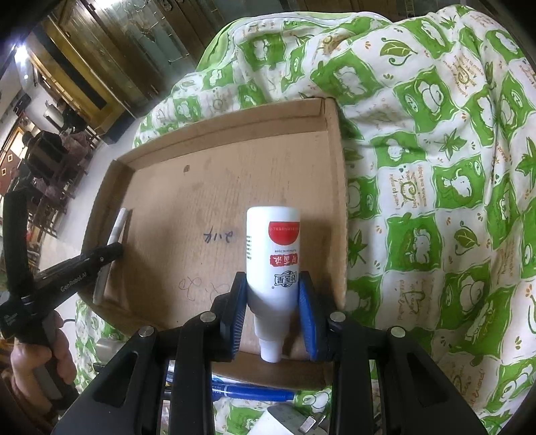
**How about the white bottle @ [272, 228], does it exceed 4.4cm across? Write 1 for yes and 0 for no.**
0

